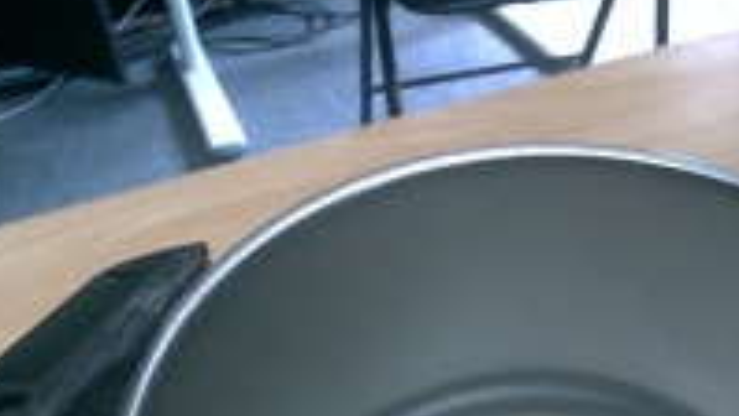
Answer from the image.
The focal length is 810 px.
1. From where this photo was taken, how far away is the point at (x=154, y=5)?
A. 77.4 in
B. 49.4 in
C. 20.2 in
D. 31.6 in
A
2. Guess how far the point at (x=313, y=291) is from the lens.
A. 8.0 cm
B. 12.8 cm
A
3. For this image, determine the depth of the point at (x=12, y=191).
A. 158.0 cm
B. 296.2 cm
A
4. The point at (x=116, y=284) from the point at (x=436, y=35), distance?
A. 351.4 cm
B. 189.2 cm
B
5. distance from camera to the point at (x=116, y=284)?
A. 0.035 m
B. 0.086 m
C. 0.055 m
B
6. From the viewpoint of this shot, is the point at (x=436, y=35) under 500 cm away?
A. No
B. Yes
B
